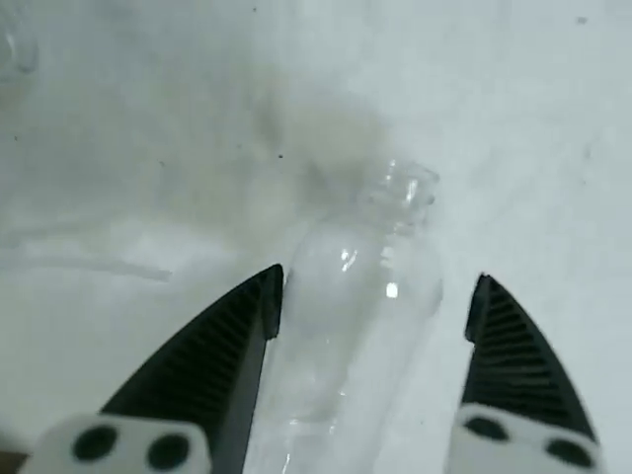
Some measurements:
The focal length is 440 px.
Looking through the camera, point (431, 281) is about 6 in away.
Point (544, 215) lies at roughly 6 in from the camera.
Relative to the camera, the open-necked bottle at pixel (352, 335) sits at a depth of 6 in.
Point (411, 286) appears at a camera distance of 6 in.
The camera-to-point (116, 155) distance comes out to 5 in.
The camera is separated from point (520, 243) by 6 in.
